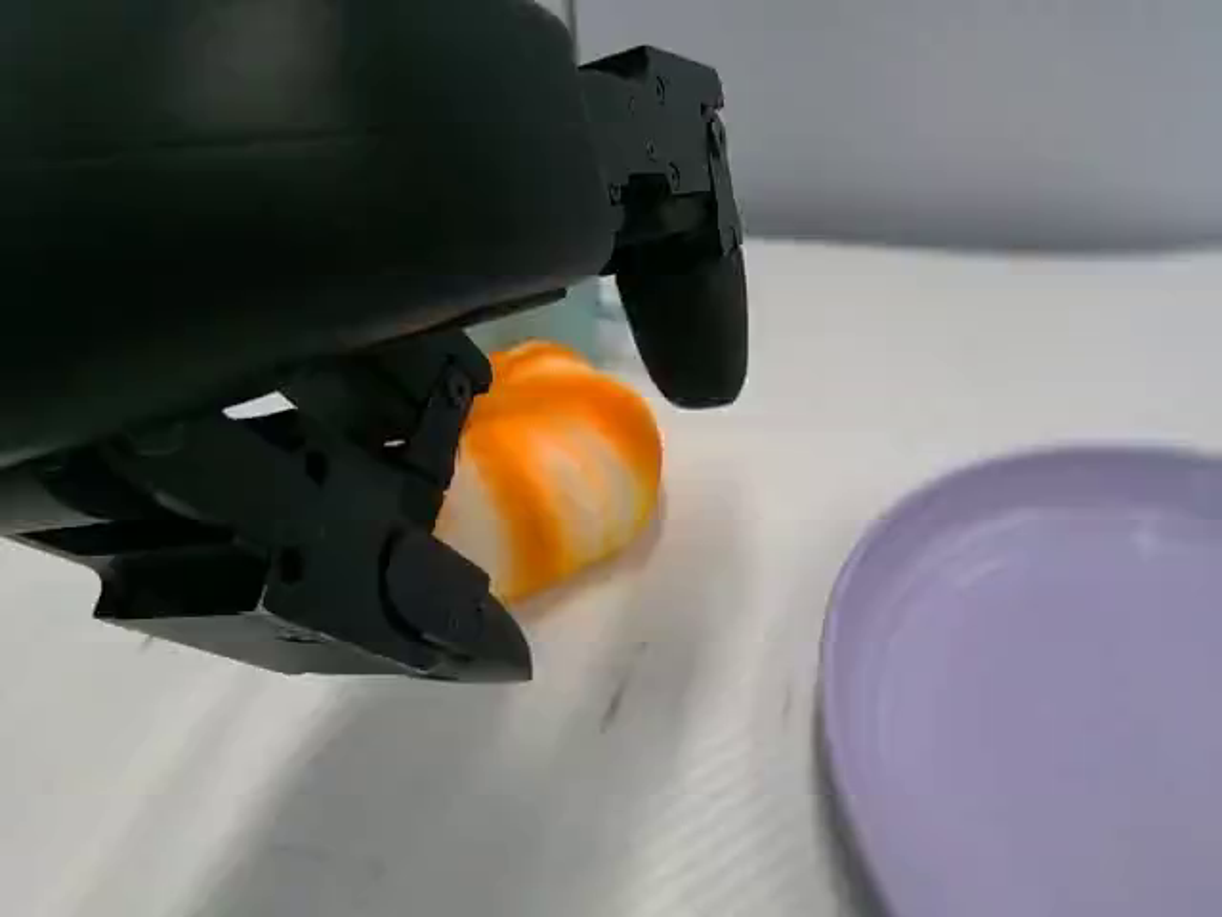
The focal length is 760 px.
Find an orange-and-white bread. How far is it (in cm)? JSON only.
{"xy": [558, 472], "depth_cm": 21.2}
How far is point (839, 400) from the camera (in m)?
0.31
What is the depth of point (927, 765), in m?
0.18
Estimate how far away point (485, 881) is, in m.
0.16
